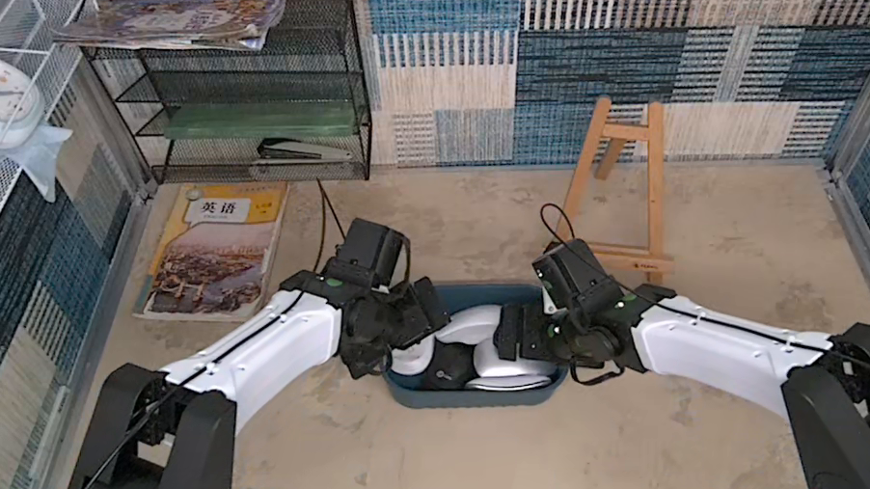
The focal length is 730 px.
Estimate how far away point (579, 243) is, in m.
0.76
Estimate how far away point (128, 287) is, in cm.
109.0
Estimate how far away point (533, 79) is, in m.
1.14
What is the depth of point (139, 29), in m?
0.85
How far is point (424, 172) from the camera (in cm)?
124.3
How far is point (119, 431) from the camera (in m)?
0.49
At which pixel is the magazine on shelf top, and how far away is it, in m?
(157, 22), 0.884 m
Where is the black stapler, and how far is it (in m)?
(273, 147), 1.120 m
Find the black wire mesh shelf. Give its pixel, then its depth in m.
(272, 110), 1.132 m
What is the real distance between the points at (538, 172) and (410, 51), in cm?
31.2
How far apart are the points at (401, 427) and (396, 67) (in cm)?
53.2
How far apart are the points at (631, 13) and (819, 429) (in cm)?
71.4
